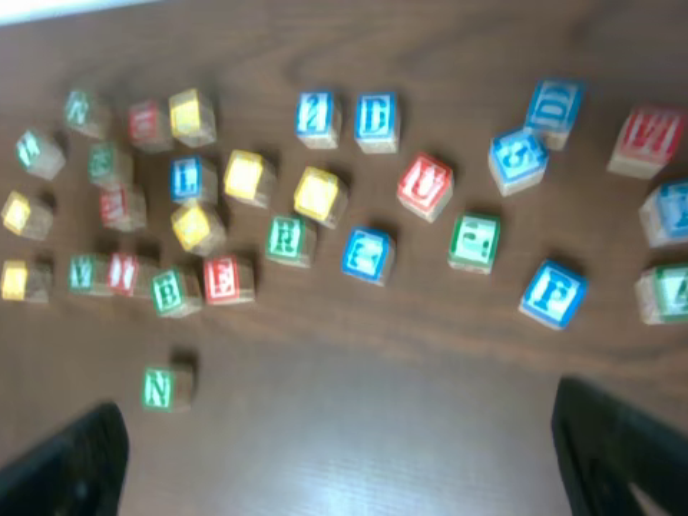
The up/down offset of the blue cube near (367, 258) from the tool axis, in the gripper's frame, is 75 millimetres down.
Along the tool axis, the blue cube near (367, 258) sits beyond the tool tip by 245 millimetres.
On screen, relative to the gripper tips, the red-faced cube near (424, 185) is higher.
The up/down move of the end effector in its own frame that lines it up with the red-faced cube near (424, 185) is 24 millimetres down.
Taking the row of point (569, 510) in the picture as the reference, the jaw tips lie above it.
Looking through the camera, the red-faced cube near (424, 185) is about 344 millimetres away.
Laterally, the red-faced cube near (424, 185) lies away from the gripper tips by 73 millimetres to the right.
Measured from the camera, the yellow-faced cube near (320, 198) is 370 millimetres away.
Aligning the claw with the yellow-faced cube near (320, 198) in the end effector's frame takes 5 millimetres to the left and 41 millimetres down.
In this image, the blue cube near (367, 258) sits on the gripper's right.
